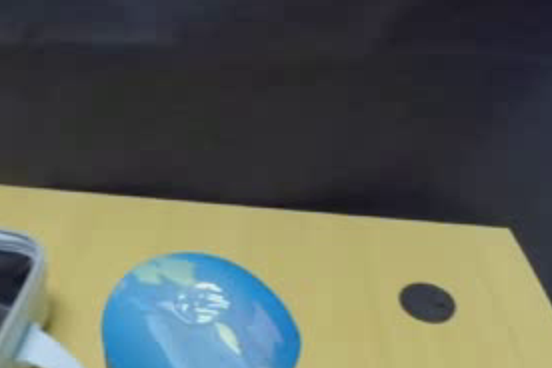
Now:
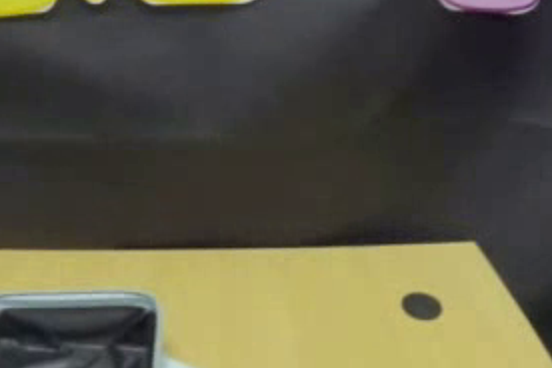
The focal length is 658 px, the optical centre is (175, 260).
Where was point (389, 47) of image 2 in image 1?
out of view
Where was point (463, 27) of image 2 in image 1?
out of view
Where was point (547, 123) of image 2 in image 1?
out of view
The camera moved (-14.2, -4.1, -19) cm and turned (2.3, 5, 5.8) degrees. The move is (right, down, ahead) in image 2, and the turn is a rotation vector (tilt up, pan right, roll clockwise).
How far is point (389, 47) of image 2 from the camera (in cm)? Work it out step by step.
Match in image 1: out of view, so can't triangulate
Estimated depth ≈ 78.5 cm
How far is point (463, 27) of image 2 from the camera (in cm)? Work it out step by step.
Match in image 1: out of view, so can't triangulate
Estimated depth ≈ 77.0 cm
